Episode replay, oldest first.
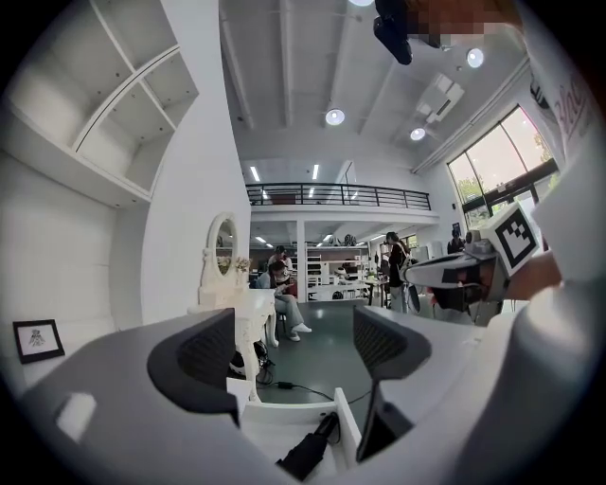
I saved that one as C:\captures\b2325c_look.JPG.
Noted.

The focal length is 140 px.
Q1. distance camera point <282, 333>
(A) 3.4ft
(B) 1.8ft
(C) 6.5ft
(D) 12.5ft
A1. (C)

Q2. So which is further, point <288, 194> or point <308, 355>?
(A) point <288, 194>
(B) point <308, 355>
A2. (A)

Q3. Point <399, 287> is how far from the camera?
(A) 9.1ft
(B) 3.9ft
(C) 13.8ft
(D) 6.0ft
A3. (D)

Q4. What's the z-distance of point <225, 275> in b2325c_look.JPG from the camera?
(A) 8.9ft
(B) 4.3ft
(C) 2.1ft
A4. (B)

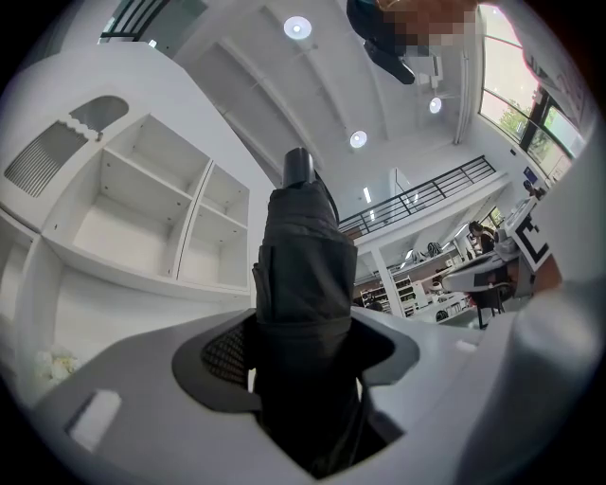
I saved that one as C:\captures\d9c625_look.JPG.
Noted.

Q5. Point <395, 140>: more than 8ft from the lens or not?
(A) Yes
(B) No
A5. (A)

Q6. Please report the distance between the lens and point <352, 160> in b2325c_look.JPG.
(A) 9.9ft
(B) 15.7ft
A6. (B)

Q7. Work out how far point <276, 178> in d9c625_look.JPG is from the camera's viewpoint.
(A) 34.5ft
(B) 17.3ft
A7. (B)

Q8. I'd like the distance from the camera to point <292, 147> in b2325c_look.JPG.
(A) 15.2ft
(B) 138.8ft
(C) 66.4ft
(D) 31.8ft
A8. (A)

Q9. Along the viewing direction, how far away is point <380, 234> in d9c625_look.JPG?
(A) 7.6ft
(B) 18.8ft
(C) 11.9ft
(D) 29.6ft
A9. (C)

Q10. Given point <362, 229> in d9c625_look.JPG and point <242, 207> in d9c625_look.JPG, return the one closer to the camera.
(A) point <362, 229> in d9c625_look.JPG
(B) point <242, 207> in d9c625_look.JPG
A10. (B)

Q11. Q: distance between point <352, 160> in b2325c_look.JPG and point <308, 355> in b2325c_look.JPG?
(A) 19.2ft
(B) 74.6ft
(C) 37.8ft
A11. (A)

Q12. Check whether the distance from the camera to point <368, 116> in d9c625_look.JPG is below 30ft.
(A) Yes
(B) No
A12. (A)

